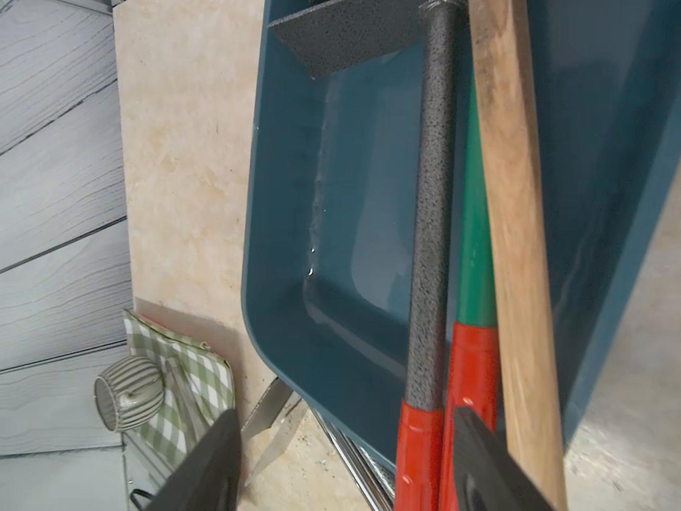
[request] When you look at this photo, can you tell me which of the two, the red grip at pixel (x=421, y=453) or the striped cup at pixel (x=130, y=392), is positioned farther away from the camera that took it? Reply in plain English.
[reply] For the red grip at pixel (x=421, y=453) versus the striped cup at pixel (x=130, y=392), the deeper object is the striped cup.
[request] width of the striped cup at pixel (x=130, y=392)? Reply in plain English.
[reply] The real-world width of the striped cup at pixel (x=130, y=392) is close to 11.2 cm.
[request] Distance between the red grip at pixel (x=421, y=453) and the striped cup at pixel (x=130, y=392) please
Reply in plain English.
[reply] The red grip at pixel (x=421, y=453) and the striped cup at pixel (x=130, y=392) are 49.8 cm apart.
